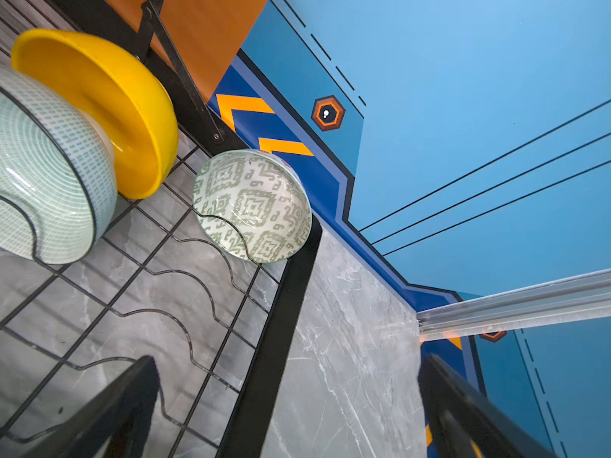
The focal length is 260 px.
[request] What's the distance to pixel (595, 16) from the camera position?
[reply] 24.3 cm
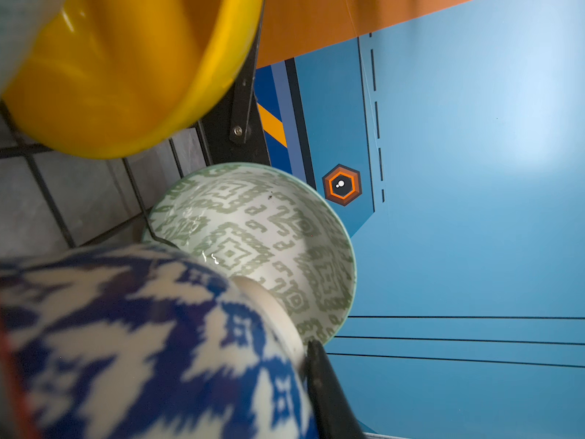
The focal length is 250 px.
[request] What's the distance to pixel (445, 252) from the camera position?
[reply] 30.0 cm
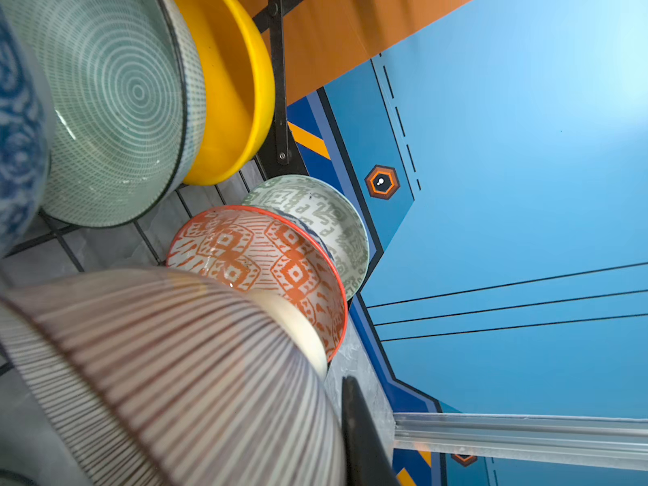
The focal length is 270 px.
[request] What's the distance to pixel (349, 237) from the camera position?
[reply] 25.5 cm
